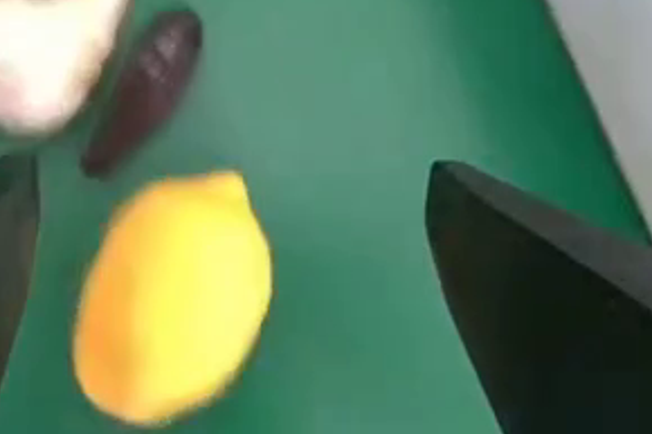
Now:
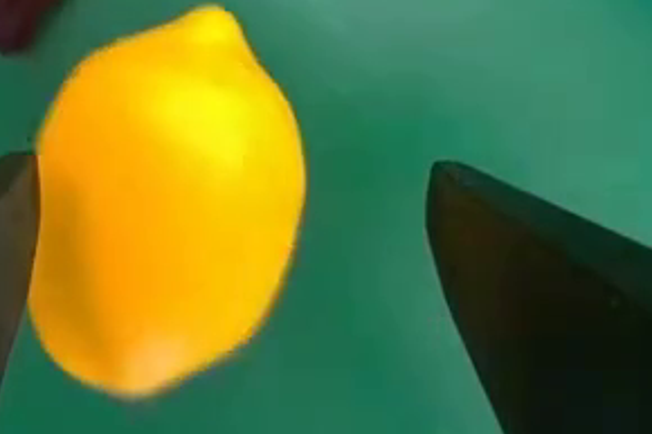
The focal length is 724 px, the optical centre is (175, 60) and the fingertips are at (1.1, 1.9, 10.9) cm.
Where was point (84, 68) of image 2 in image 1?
[147, 190]
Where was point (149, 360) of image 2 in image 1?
[145, 393]
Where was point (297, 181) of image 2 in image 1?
[266, 288]
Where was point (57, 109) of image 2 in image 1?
[120, 214]
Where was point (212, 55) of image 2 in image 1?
[225, 199]
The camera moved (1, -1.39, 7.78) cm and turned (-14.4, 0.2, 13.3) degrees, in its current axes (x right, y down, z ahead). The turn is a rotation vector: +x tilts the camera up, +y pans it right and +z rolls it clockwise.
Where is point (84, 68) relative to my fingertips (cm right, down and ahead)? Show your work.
Match in image 1: (147, 190)
Lens distortion: small
Corrected for the turn = (147, 190) rotated by (14.4, -0.2, -13.3) degrees = (154, 11)
Parallax in x = 154 − 84 = 70 px
Pixels from centre = 154 − 175 = -21 px
Depth = (focal length × move right − pixels from centre × move ahead) / parallax = (724 × 1 − (-21) × 7.78) / 70 = (724 − (-163.38)) / 70 = 887.38 / 70 = 12.7 cm
Right of the camera = (x − centre x) × depth / focal length = (84 − 175) × 12.7 / 724 = -1.6 cm
Down from the camera = (y − centre y) × depth / focal length = (68 − 60) × 12.7 / 724 = 0.1 cm
Offset = (right, down, depth) − fingertips = (-1.6, 0.1, 12.7) − (1.1, 1.9, 10.9) = (-2.7, -1.8, 1.8) cm
If I closed now, would that point be between the fingertips? no
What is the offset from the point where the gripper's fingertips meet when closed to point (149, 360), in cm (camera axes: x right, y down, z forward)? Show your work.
Match in image 1: (145, 393)
Lens distortion: small
Corrected for the turn = (145, 393) rotated by (14.4, -0.2, -13.3) degrees = (196, 191)
Parallax in y = 191 − 360 = -169 px
Pixels from centre = 191 − 60 = 131 px
Depth = (focal length × move down − pixels from centre × move ahead) / parallax = (724 × (-1.39) − 131 × 7.78) / (-169) = (-1006.36 − 1019.18) / (-169) = -2025.54 / (-169) = 12.0 cm
Right of the camera = (x − centre x) × depth / focal length = (149 − 175) × 12.0 / 724 = -0.4 cm
Down from the camera = (y − centre y) × depth / focal length = (360 − 60) × 12.0 / 724 = 5.0 cm
Offset = (right, down, depth) − fingertips = (-0.4, 5.0, 12.0) − (1.1, 1.9, 10.9) = (-1.5, 3.1, 1.1) cm
If I closed now, would that point be between the fingertips? no
